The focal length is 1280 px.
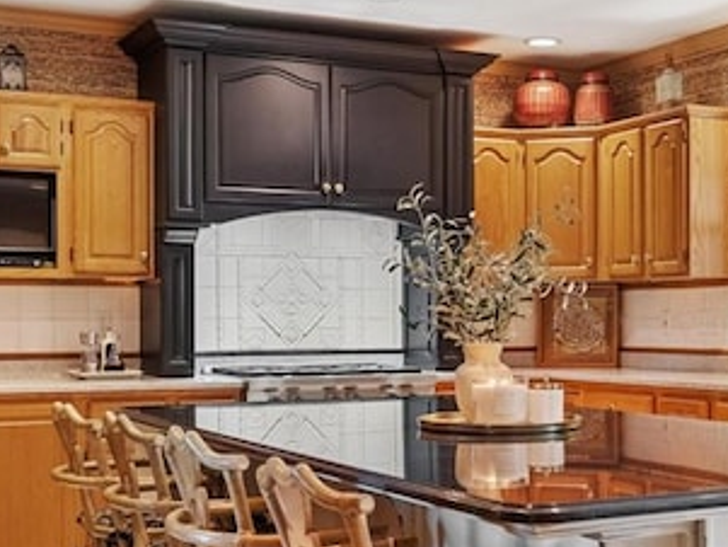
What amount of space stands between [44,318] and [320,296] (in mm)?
1306

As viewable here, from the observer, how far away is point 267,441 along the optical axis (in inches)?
117

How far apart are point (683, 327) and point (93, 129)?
3.04 metres

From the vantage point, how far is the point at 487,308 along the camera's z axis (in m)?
3.11

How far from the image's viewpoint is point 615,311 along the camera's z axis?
6890mm

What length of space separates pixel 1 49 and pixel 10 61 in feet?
0.65

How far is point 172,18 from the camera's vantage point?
5821 millimetres

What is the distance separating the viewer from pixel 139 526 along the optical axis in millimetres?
3130

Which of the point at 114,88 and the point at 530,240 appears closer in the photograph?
the point at 530,240

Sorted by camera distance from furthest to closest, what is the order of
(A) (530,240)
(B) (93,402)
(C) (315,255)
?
1. (C) (315,255)
2. (B) (93,402)
3. (A) (530,240)

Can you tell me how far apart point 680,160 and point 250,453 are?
12.0 feet

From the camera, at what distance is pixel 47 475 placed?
17.4 ft

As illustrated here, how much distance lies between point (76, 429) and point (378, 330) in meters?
3.15

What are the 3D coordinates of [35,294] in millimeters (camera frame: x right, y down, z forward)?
(-1490, 95, 5985)

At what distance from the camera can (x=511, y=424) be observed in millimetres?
3016

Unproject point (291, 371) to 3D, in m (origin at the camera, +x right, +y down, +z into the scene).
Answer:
(-0.33, 0.45, 5.98)

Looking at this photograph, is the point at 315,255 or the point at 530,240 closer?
the point at 530,240

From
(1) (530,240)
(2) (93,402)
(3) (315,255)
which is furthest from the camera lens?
(3) (315,255)

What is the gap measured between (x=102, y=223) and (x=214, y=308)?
695mm

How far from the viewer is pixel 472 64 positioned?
635 cm

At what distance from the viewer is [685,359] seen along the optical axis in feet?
21.0

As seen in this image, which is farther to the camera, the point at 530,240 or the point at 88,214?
the point at 88,214

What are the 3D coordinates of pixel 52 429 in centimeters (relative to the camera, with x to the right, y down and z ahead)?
(-126, 63, 532)
